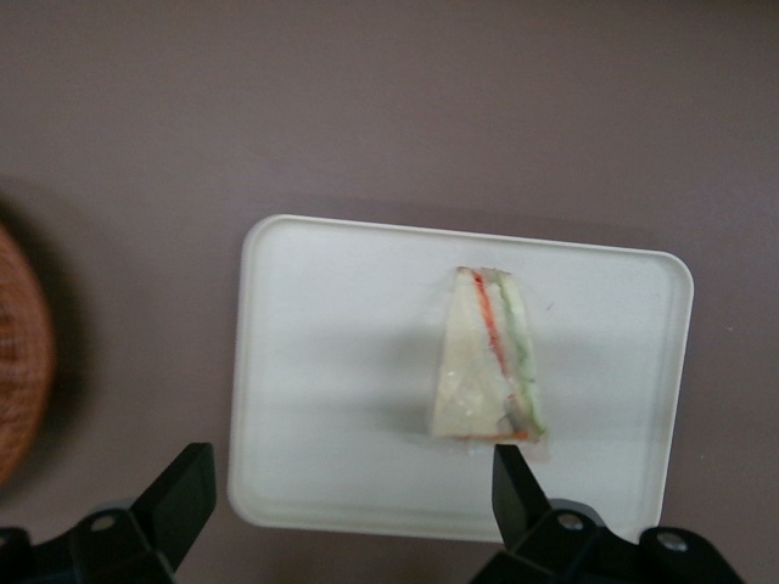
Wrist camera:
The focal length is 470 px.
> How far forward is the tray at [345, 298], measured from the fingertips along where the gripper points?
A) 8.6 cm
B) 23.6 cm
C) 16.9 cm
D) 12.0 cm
B)
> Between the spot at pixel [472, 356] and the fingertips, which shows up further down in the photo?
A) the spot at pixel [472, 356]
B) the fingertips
B)
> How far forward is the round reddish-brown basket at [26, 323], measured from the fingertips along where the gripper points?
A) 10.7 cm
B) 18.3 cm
B)
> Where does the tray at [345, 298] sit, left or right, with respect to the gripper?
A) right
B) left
B)
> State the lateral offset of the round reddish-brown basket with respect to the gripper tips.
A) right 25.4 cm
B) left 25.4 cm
B)
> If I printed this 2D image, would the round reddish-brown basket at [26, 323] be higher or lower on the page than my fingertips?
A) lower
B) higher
B)
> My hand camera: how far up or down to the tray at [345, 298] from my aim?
up 1.3 cm
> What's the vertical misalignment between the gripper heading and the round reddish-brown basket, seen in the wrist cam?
up 0.4 cm
